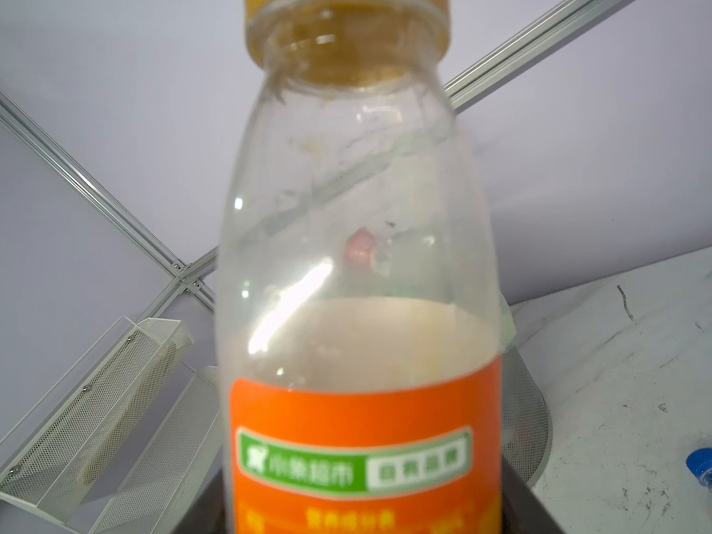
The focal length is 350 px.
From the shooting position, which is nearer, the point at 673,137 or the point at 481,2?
the point at 481,2

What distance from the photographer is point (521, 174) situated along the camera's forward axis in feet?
1.759

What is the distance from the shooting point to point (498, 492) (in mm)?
67

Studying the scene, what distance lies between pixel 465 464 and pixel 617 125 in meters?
0.568

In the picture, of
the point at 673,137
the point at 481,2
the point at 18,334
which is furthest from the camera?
the point at 18,334

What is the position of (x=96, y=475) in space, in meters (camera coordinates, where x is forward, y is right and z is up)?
(0.582, -0.418, -0.314)

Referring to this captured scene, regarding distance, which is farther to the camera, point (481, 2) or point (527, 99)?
point (527, 99)

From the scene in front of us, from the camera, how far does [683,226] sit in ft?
1.697

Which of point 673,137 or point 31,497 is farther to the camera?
point 31,497

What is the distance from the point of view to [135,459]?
721 mm

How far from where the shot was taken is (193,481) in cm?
66.9

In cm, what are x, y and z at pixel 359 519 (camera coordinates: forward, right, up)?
(5.2, 0.1, -3.4)

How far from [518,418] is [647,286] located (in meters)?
0.308

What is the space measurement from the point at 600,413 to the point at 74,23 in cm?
97.6

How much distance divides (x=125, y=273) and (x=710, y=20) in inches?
42.31

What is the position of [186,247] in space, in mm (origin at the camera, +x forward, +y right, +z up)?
(854, -411, 47)

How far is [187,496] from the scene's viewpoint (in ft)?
2.150

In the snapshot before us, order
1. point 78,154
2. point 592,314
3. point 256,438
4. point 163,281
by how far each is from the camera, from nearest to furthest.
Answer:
point 256,438 < point 592,314 < point 78,154 < point 163,281

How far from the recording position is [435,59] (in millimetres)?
68

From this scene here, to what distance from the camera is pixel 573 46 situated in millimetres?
420

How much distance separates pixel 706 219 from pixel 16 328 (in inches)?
45.91

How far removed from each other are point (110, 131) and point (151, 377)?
460 mm

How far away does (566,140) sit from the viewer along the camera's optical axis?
0.488 meters
